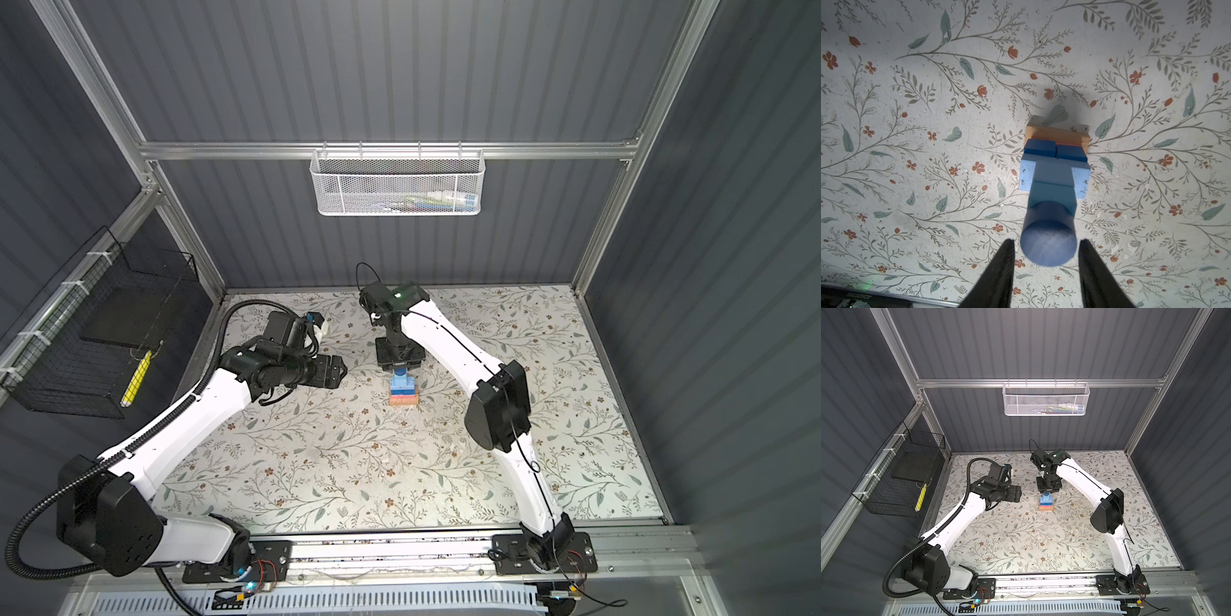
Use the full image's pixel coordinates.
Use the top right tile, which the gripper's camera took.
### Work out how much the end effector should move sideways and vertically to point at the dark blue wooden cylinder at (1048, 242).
About 0.001 metres right and 0.008 metres up.

